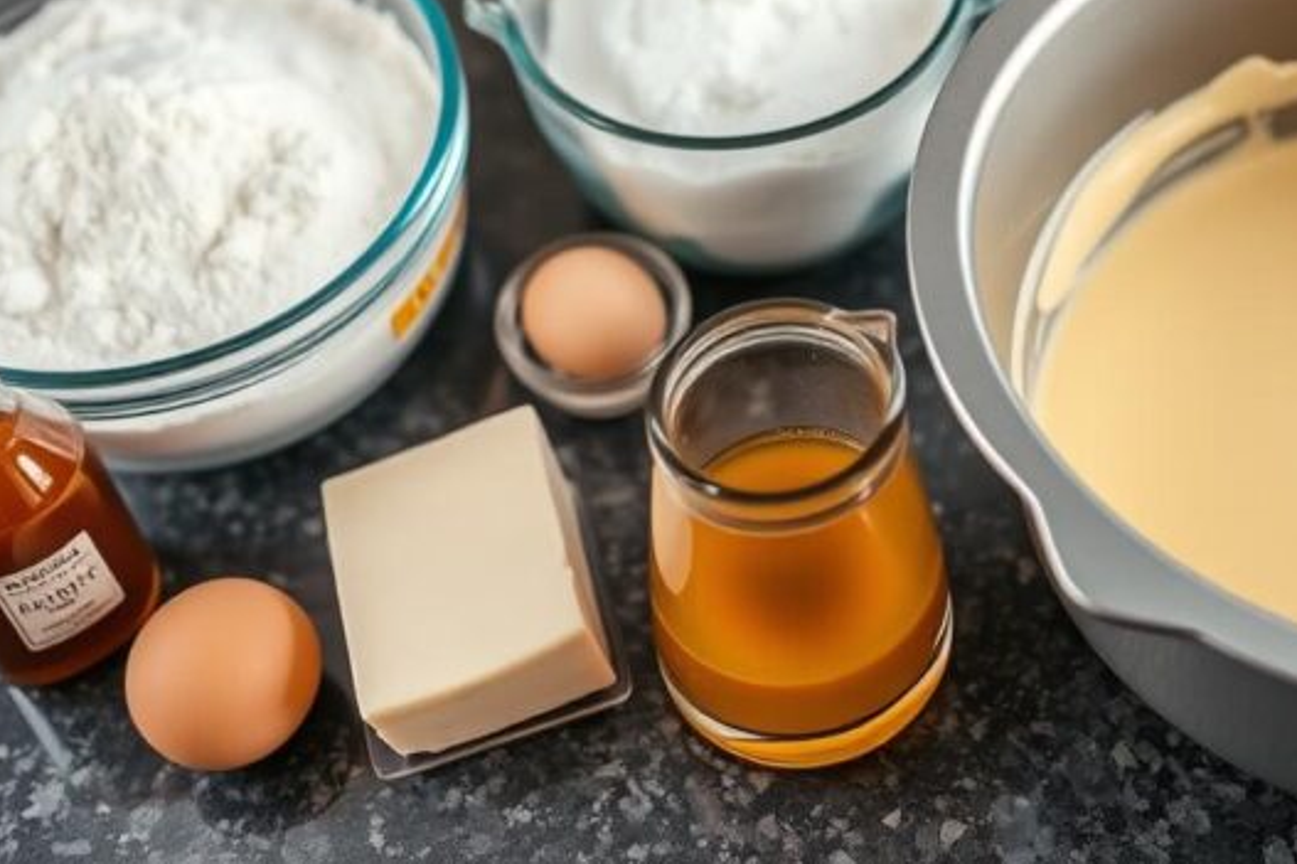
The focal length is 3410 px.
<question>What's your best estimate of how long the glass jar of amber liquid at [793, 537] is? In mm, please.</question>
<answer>116</answer>
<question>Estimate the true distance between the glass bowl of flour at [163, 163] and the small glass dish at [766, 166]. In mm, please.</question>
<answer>162</answer>
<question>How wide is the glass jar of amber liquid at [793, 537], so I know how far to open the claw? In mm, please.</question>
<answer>71</answer>
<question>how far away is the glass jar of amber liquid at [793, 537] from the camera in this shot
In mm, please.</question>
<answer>835</answer>
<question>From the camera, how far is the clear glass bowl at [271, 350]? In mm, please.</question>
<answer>901</answer>
